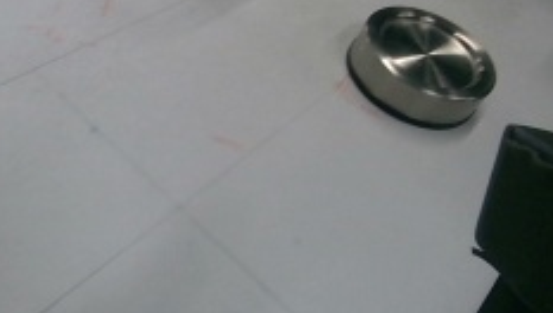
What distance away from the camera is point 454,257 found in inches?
8.91

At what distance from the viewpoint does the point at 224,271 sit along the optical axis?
7.27 inches

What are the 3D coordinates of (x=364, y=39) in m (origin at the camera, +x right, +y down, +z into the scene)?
(0.043, -0.060, 0.279)

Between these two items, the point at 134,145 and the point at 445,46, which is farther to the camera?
the point at 445,46

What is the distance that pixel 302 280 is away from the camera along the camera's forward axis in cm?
19.4

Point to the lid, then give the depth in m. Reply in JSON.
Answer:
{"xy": [421, 67], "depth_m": 0.273}

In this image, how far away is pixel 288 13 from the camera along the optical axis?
0.30 m

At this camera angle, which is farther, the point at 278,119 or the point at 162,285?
the point at 278,119

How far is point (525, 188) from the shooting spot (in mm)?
84

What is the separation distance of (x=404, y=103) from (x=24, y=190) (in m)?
0.18

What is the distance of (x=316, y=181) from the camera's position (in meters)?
0.23

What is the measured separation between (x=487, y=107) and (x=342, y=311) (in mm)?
164

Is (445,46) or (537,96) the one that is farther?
(537,96)

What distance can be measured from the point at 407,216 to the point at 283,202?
0.183ft

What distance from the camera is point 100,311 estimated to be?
0.524 feet

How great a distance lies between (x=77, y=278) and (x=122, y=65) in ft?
0.36

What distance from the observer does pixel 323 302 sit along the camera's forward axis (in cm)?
19.1

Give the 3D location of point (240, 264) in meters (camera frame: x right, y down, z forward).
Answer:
(-0.013, 0.040, 0.189)
